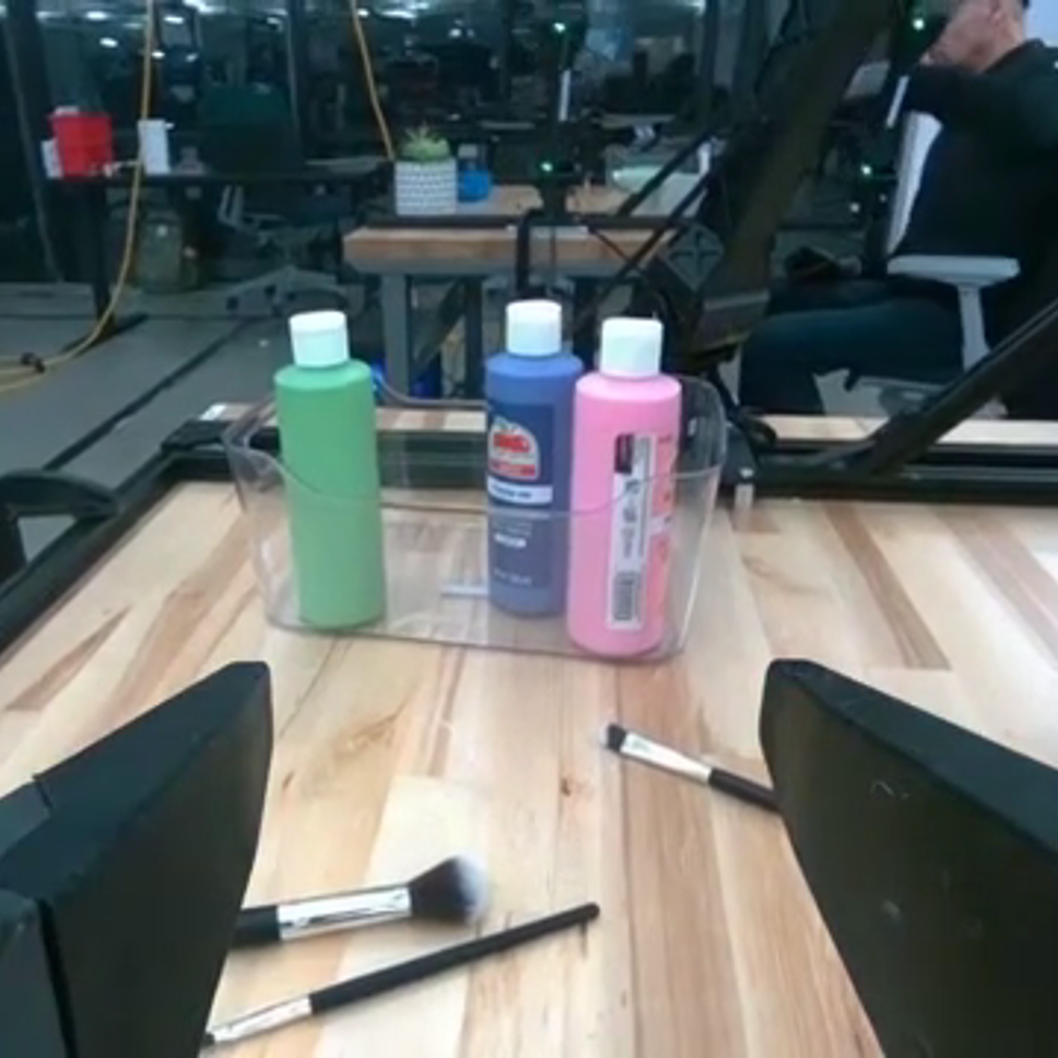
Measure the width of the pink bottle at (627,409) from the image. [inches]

1.8 in

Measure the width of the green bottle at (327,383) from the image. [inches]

1.8 in

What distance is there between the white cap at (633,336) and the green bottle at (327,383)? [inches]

5.8 in

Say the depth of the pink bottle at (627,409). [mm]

422 mm

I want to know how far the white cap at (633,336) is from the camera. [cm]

42.9 cm

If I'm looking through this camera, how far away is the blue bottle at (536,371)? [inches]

17.7 in

